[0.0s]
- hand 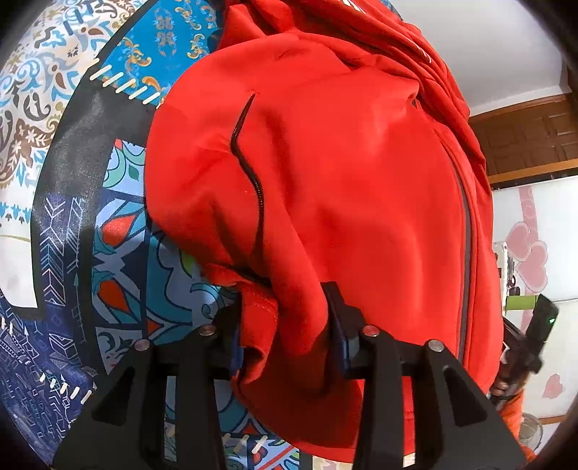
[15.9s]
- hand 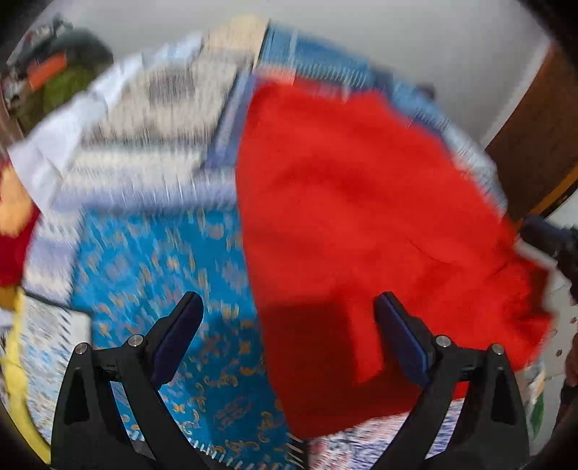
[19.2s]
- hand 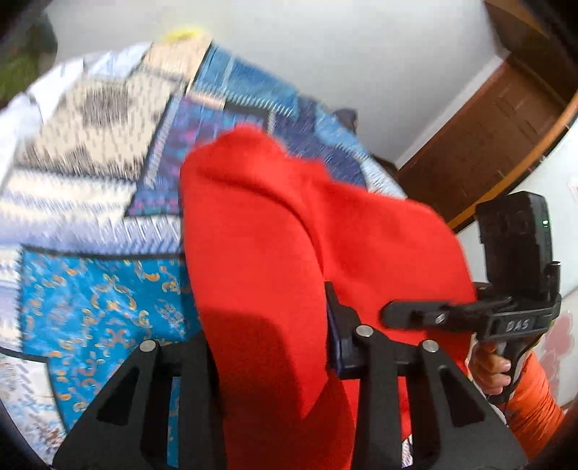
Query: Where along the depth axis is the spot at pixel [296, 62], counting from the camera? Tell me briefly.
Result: Roughly 103.5 cm.
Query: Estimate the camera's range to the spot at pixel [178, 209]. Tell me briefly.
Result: Somewhere near 22.5 cm.
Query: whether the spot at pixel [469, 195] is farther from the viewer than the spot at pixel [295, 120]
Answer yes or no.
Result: Yes.
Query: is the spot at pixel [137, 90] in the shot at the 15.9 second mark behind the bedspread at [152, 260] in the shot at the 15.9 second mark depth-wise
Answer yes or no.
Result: Yes.
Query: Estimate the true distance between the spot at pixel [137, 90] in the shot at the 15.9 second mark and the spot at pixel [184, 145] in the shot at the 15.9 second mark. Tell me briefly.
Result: Looks like 19.0 cm.
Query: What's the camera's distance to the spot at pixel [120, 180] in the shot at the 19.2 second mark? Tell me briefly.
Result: Maybe 22.7 cm.
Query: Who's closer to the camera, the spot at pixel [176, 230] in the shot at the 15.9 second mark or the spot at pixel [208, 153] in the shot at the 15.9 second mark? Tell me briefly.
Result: I'd say the spot at pixel [176, 230] in the shot at the 15.9 second mark.
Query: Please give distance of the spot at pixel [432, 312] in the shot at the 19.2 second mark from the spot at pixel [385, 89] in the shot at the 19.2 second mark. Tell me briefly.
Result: 175.4 cm or so.
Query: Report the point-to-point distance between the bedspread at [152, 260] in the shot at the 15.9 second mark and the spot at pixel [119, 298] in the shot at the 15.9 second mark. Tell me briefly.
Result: ~5.6 cm
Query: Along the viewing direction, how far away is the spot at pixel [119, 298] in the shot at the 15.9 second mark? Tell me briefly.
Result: I'd say 16.8 cm.
